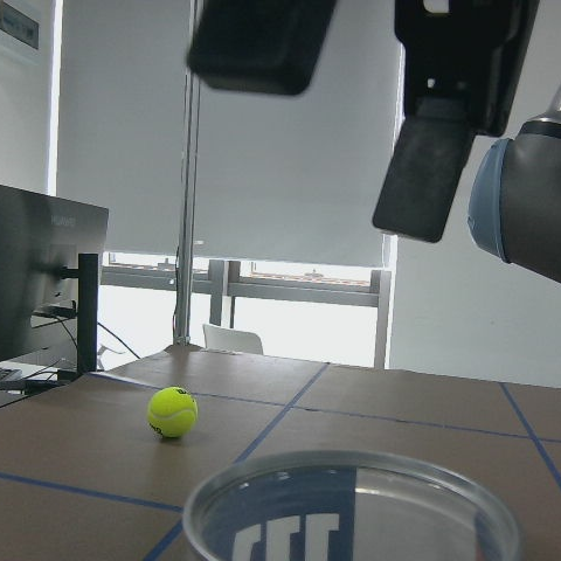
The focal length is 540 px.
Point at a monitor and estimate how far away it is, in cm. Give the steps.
Location: (36, 244)
Opposite edges: (26, 353), (44, 194)
Apparent size = sqrt((44 - 26)**2 + (353 - 194)**2) = 160 px
Actual size ~ 31.5 cm
Distance from the camera = focal length * actual size / apparent size = 540 * 31.5 / 160 = 106.3 cm
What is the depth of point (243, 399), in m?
0.959
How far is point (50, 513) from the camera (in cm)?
52.6
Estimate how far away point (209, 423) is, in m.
0.815
